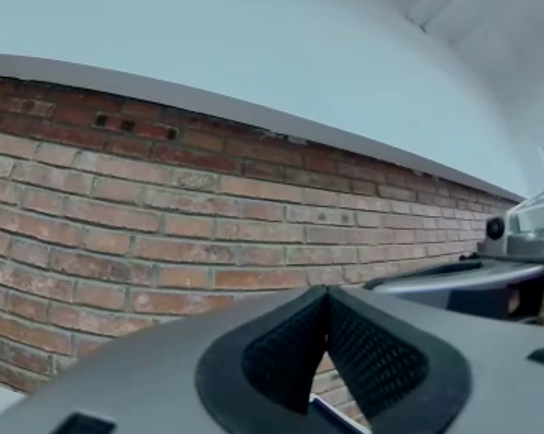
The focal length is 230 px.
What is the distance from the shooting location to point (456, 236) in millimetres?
904

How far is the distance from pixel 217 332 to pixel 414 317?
2.76 inches

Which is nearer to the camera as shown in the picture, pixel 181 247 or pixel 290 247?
pixel 181 247

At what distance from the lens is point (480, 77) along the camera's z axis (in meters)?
1.58

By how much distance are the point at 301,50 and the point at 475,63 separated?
2752 millimetres

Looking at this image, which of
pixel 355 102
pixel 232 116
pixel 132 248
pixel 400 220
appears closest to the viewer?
pixel 132 248

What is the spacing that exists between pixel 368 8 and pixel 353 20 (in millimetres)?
351

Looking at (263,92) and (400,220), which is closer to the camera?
(263,92)

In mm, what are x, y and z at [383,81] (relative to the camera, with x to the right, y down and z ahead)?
(454, -563, 758)

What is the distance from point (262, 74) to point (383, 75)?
59.5 centimetres

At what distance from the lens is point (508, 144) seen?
135.5 cm

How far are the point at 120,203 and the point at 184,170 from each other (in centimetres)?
17.1

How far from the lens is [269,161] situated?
2.159 ft

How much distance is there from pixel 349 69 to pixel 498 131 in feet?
6.04

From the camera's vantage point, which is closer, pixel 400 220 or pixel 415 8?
pixel 400 220

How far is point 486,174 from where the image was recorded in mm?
934

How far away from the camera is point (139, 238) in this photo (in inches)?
20.15

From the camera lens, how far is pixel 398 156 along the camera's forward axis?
73.2 centimetres

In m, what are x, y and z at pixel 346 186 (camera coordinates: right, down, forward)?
(0.250, -0.099, 0.734)

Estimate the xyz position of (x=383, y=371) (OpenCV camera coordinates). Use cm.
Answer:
(3.7, 5.8, 7.0)

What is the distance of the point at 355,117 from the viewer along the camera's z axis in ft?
2.08

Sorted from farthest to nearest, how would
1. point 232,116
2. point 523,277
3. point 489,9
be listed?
point 489,9
point 232,116
point 523,277

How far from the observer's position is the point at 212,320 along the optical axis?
87mm
